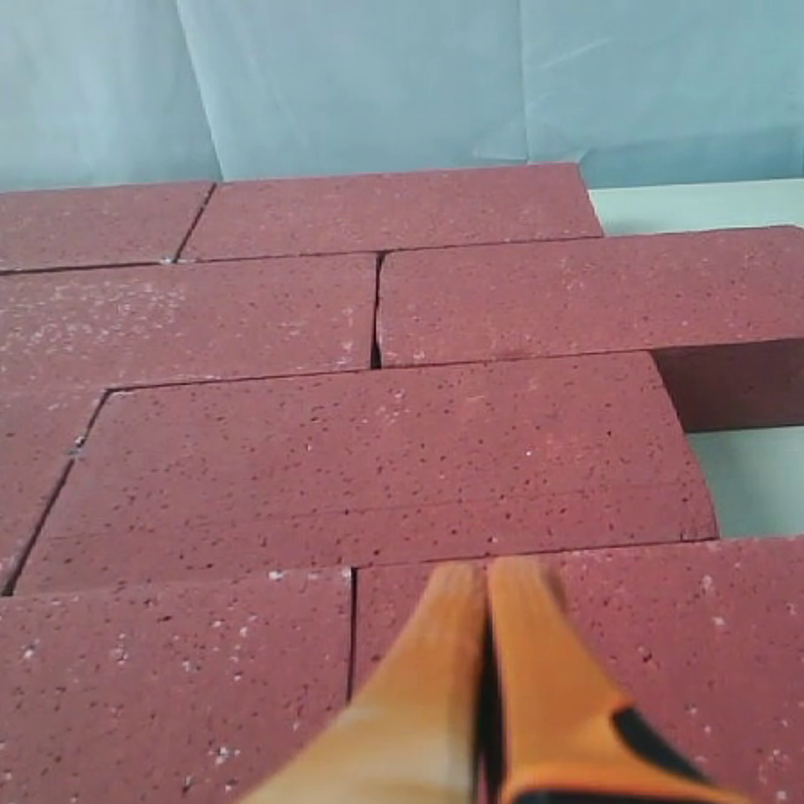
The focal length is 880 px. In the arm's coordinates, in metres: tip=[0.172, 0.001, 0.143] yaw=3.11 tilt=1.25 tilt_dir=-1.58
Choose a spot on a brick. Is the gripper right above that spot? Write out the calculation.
Brick: pixel (761, 335)
Going straight down, the gripper lands: below the image
Error right in the image ≈ 0.116 m
Error up in the image ≈ 0.254 m
Image right, in the arm's axes = (cos(yaw), sin(yaw)) = (cos(3.11), sin(3.11)) = (-1.000, 0.032)
Image up, in the arm's axes = (-sin(yaw), cos(yaw)) = (-0.032, -1.000)
Move = error right · image right + error up · image up = 0.116 · (-1.000, 0.032) + 0.254 · (-0.032, -1.000) = (-0.124, -0.250) m
New position = tip + move = (0.172, 0.001) + (-0.124, -0.250) = (0.048, -0.249) m
Distance to move = √((-0.124)² + (-0.250)²) = 0.279 m
Lined up (within 0.02 m)? 0.279 ≥ 0.02, so no
